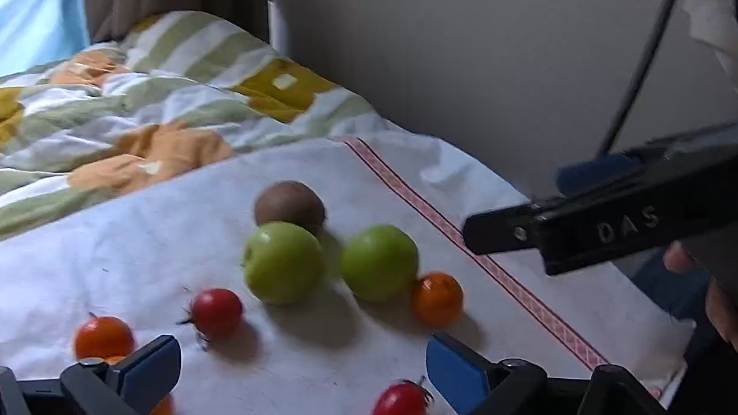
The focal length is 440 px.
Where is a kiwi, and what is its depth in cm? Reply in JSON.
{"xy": [293, 202], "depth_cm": 32.4}
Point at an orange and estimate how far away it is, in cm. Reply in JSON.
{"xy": [434, 295], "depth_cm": 28.0}
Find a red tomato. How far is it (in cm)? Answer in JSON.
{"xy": [398, 414], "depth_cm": 22.3}
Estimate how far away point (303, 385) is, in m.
0.258
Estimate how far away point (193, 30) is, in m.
1.021
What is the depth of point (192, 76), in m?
1.006
